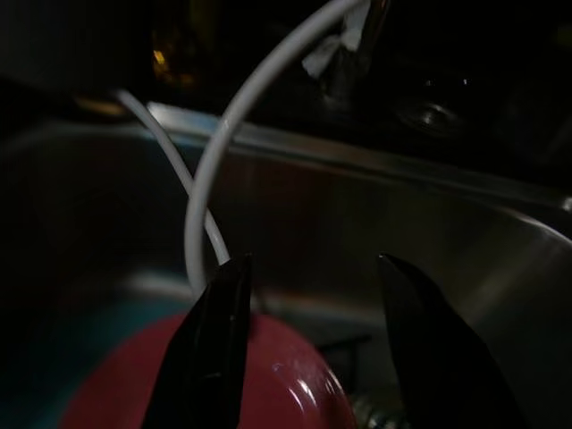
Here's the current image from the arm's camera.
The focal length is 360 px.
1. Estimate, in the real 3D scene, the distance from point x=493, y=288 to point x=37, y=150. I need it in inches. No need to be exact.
About 17 in.
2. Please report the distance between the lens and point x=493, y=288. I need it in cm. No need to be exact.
About 38 cm.
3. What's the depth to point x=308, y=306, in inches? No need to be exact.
About 16 in.
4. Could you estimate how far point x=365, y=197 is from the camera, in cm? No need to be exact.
About 34 cm.
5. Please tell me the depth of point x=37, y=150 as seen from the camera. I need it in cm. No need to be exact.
About 27 cm.
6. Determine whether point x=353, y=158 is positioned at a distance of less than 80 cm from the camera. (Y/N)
Y.
